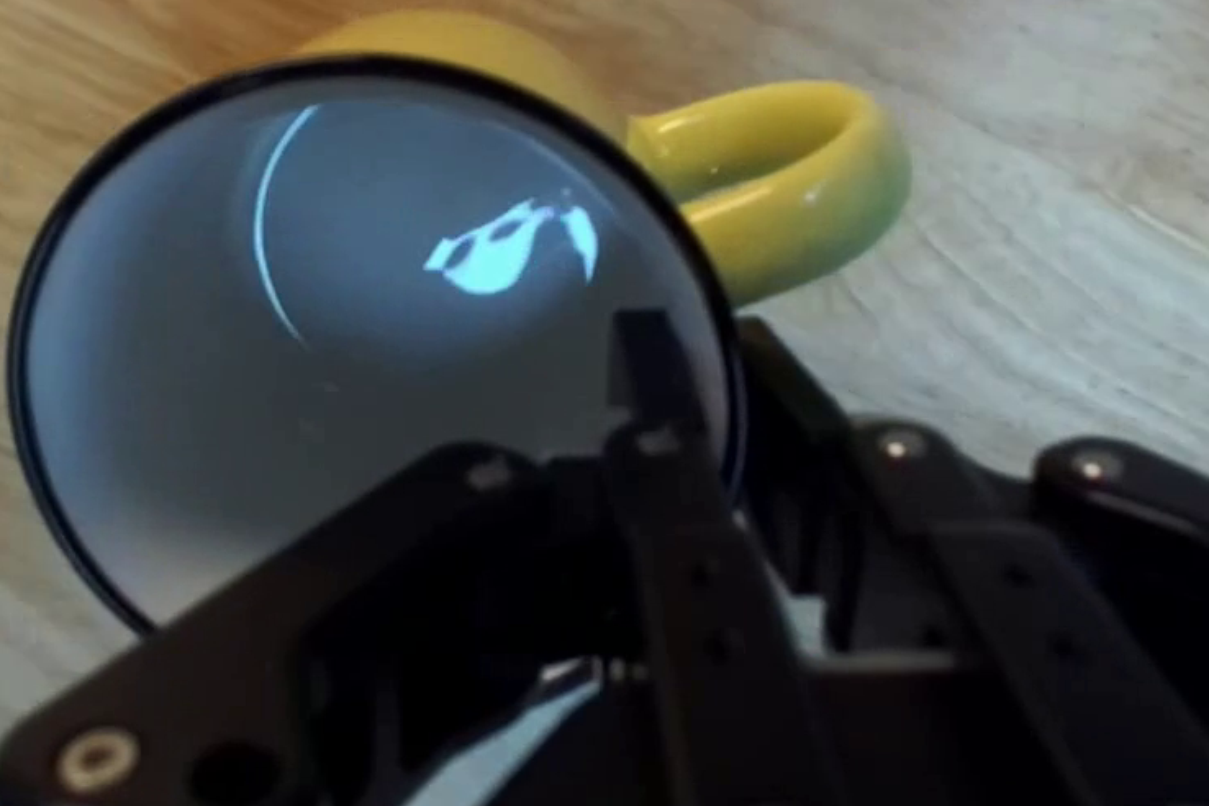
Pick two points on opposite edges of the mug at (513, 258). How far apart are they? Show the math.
Actual size ≈ 13.1 cm
Opposite edges: (10, 387), (902, 160)
Apparent size = √((902 − 10)² + (387 − 160)²) = 920 px
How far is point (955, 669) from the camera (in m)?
0.092
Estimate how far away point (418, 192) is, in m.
0.228
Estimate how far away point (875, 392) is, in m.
0.249
